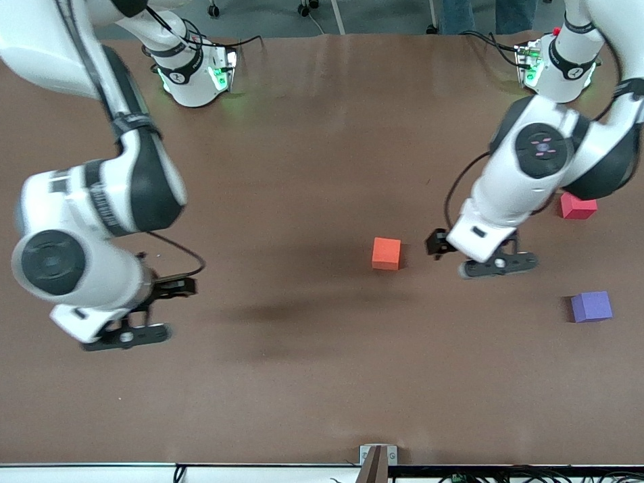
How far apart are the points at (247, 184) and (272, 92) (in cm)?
29.7
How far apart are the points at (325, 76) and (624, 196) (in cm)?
89.1
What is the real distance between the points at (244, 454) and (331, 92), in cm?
96.4
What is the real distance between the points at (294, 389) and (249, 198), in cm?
50.6
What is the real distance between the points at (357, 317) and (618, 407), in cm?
61.9
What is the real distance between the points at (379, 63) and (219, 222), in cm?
65.6
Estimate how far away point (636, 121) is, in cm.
58.1
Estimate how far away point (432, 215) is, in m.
1.161
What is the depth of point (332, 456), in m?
0.964
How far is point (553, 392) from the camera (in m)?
1.003
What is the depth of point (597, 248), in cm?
112.2
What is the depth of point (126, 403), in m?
1.007
